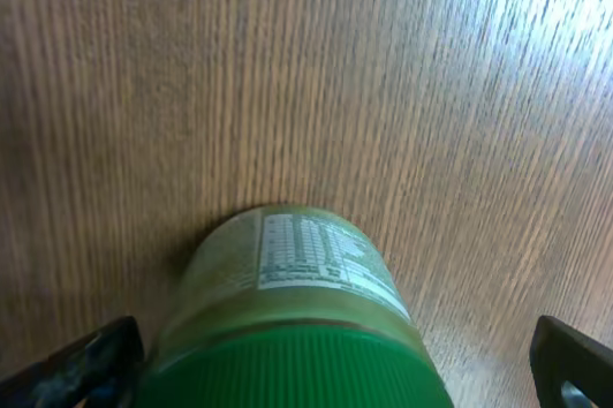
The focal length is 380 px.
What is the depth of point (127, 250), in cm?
12.0
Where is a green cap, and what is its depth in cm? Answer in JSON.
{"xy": [299, 365], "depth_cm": 5.7}
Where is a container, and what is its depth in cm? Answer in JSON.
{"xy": [290, 332], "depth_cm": 6.4}
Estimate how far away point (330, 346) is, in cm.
6.2
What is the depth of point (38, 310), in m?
0.122
